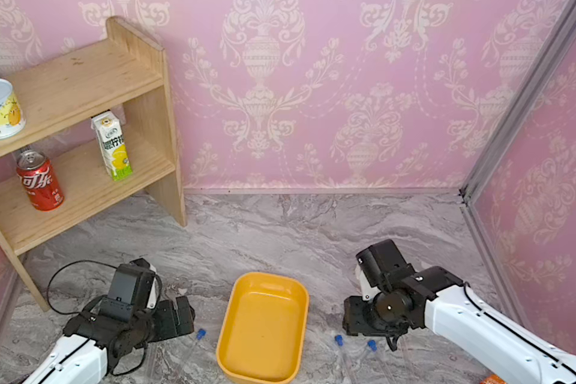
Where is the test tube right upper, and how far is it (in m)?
(372, 344), 0.947 m
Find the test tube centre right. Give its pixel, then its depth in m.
(338, 339), 0.948 m
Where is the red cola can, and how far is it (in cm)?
(35, 169), 82.1 cm
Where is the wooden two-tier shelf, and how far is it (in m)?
(36, 148), 1.156 m
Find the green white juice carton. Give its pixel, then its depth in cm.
(107, 127), 86.5 cm
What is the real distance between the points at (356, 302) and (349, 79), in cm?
51.5
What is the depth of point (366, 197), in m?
1.224
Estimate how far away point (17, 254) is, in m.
0.847
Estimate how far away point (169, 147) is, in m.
0.955
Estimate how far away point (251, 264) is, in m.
1.078
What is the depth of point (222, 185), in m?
1.253
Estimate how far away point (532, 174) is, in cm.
102.4
